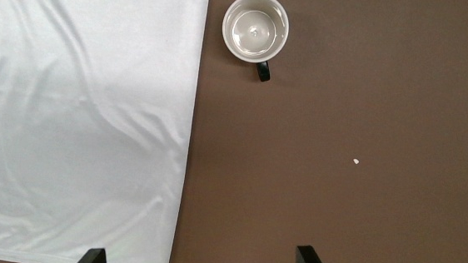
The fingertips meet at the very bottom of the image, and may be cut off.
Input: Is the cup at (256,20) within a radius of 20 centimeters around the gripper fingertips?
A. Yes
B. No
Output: B
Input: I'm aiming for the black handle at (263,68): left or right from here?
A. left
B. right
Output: B
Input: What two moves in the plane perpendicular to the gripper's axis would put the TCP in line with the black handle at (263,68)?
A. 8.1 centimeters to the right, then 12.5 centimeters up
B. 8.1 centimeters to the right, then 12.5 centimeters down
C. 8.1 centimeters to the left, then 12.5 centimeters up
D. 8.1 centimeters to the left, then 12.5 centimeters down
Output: A
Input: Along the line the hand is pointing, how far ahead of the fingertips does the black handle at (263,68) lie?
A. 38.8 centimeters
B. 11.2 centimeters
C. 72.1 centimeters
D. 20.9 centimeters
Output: A
